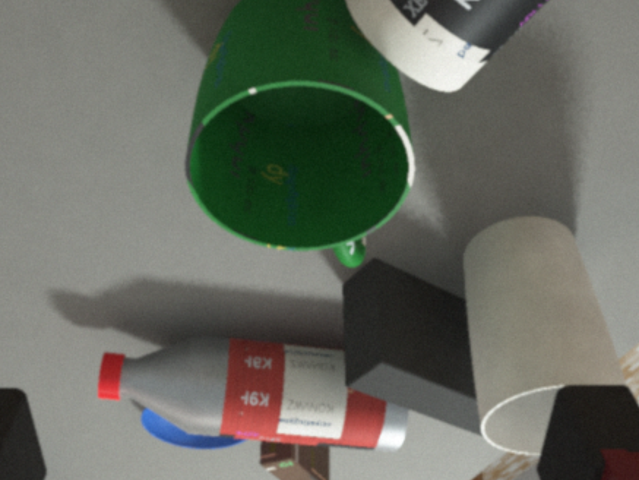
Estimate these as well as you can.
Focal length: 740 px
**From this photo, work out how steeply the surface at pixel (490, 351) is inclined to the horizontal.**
Roughly 88°.

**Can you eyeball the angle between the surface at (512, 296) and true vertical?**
Roughly 2°.

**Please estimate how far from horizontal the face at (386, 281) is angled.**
Roughly 90°.

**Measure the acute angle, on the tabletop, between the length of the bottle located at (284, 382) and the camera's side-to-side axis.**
Roughly 11°.

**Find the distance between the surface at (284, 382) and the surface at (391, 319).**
Roughly 9.0 cm.

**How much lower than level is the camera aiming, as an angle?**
Roughly 42°.

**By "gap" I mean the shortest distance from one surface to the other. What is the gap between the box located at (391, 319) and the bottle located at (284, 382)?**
Roughly 2.3 cm.

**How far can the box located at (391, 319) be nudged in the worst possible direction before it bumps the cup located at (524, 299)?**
Roughly 1.3 cm.

